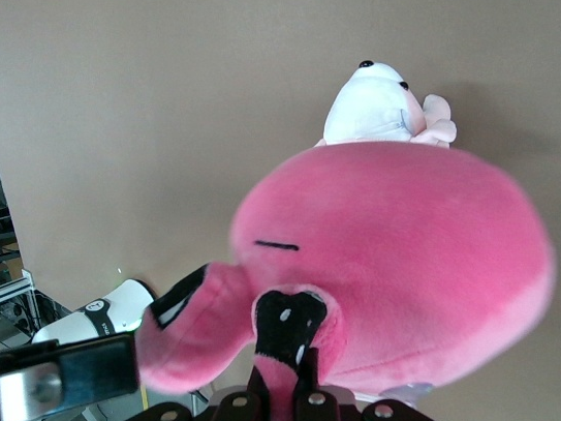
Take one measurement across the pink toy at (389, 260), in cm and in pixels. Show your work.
Real size ≈ 21.5 cm
Endpoints: (146, 383), (523, 193)
Size in pixels = √((523 − 146)² + (383 − 193)²) = 422 px
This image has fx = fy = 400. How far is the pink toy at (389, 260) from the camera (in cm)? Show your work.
Distance = focal length × real size / size in pixels = 400 × 21.5 / 422 = 20.4 cm
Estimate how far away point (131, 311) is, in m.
0.924
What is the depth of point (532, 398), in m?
0.548
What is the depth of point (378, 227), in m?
0.199
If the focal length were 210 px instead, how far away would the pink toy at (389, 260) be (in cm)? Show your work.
Distance = focal length × real size / size in pixels = 210 × 21.5 / 422 = 10.7 cm
